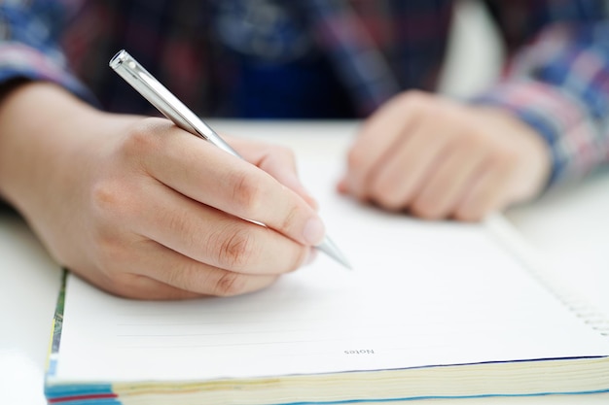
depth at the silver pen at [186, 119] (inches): 15.0
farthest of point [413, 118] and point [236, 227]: point [413, 118]
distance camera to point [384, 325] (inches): 15.4
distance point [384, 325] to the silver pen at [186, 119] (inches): 4.7
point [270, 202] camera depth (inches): 15.1
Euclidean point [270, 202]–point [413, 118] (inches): 8.1
